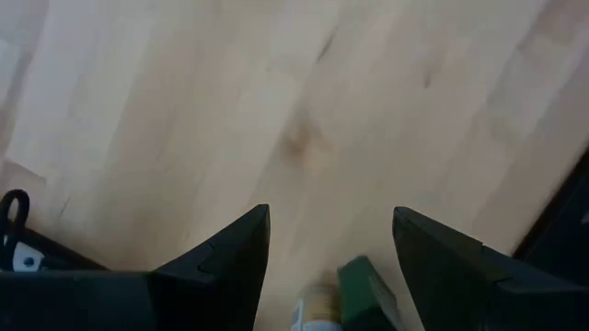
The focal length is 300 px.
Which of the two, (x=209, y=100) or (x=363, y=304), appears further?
(x=209, y=100)

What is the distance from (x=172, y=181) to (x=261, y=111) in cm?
10.9

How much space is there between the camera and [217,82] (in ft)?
0.86

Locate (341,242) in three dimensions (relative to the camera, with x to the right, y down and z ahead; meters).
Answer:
(0.042, 0.069, 0.278)

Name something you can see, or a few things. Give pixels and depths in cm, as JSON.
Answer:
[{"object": "pale jar", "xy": [317, 306], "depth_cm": 25.5}, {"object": "dark green boxy container", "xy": [365, 293], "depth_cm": 22.5}]

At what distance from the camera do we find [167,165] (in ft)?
0.92

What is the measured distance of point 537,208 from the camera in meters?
0.26

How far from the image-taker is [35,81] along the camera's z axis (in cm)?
27.6

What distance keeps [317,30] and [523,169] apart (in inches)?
8.35

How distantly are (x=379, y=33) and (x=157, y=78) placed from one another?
0.646ft

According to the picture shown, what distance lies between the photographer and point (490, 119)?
249mm

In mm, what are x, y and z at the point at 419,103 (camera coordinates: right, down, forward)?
(103, -55, 252)

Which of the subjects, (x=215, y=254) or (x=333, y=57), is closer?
(x=215, y=254)

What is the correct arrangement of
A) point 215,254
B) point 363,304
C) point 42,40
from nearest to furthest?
1. point 215,254
2. point 363,304
3. point 42,40

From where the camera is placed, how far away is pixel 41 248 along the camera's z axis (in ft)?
0.94

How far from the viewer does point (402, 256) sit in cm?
9.6

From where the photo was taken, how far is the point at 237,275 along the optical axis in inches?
2.76

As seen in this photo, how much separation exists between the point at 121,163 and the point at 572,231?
412 mm
